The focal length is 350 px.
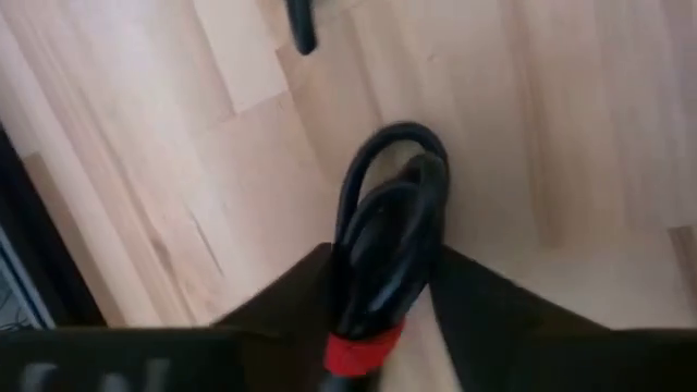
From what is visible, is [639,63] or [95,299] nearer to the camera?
[639,63]

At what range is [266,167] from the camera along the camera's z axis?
119 millimetres

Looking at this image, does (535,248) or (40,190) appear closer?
(535,248)

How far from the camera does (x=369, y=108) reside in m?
0.100

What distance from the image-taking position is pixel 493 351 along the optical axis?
0.068 meters

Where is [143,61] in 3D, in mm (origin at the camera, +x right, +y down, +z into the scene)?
(-74, -49, 124)

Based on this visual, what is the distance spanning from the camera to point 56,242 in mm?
172

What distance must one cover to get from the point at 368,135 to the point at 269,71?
0.037m

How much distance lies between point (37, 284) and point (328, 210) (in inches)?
6.14

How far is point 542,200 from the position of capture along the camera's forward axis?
0.091 metres

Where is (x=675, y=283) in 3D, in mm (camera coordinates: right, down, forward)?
(80, 21, 86)

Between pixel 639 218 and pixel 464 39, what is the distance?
61mm

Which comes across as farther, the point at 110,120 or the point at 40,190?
the point at 40,190

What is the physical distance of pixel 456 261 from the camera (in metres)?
0.090

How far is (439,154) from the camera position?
0.095m

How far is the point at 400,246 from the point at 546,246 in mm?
40

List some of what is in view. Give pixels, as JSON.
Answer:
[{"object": "red band", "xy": [359, 351]}]

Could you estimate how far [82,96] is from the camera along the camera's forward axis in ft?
0.459
